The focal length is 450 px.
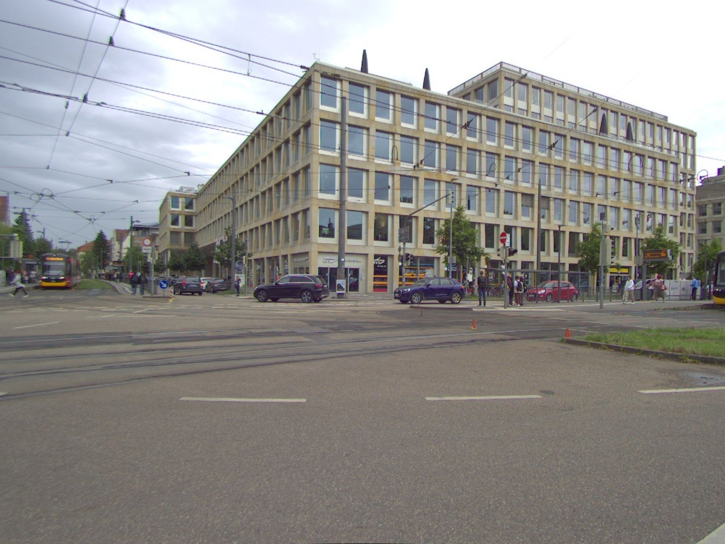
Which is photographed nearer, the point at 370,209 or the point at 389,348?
the point at 389,348

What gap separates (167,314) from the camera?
15.0 meters

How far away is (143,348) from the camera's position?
853cm

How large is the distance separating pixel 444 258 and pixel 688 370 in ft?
108

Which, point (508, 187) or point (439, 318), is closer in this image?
point (439, 318)

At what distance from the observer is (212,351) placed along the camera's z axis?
845cm

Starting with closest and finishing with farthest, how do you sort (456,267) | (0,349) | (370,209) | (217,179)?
(0,349) → (456,267) → (370,209) → (217,179)

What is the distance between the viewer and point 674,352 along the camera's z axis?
27.4ft

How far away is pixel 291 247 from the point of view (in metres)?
42.4

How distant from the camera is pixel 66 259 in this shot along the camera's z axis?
44619 mm

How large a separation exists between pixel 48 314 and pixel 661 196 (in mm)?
74199

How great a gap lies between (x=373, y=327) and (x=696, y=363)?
719 cm

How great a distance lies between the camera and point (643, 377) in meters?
6.59

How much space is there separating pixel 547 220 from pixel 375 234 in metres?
20.8

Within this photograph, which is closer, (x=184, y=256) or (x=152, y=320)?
(x=152, y=320)

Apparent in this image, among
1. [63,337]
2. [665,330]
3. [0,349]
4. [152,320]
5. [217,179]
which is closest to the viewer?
[0,349]

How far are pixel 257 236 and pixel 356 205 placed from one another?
17.5m

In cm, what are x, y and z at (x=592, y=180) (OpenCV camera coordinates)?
(2913, -1117, 5660)

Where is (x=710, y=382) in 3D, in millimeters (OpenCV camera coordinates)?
(4899, 1496, 6241)

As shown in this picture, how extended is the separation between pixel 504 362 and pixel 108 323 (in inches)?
416

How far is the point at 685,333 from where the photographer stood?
35.4 ft

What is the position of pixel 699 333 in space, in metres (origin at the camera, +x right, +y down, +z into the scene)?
(8.11, 1.42, 10.68)

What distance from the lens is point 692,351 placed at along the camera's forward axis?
8.17m
